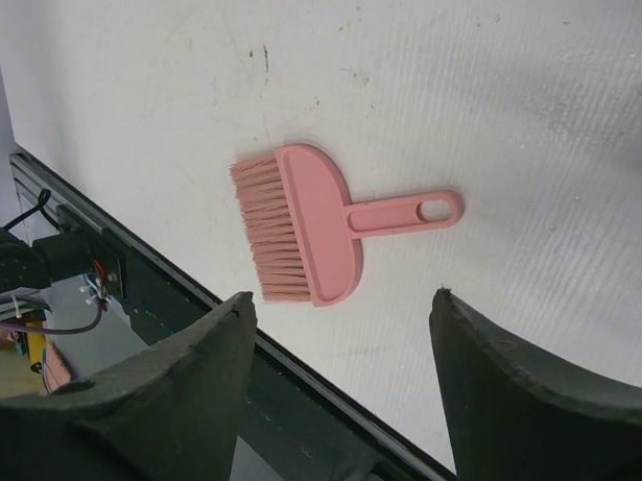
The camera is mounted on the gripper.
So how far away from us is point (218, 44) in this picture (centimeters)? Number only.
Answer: 35
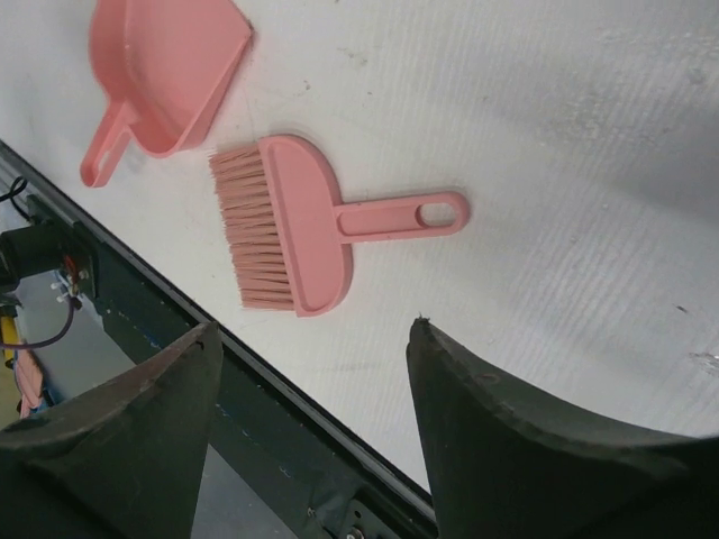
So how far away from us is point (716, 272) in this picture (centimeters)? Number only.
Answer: 19
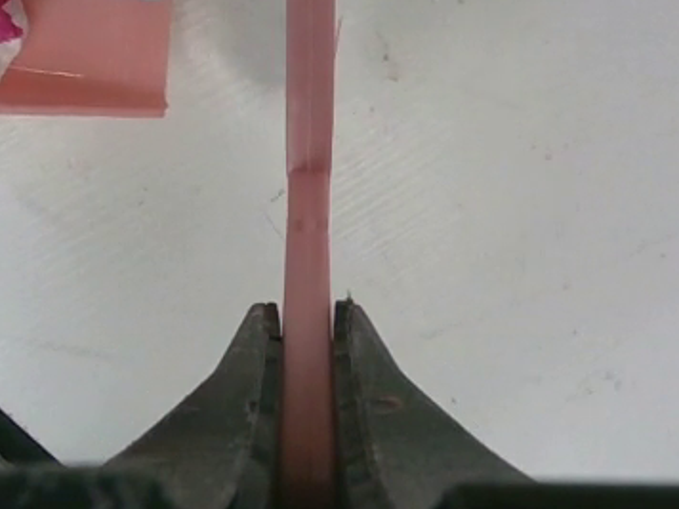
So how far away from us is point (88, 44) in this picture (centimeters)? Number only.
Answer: 31
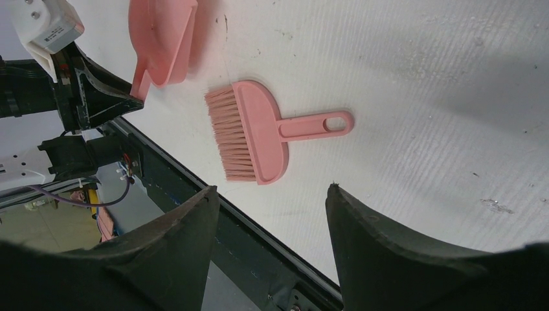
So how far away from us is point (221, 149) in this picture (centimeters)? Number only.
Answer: 37
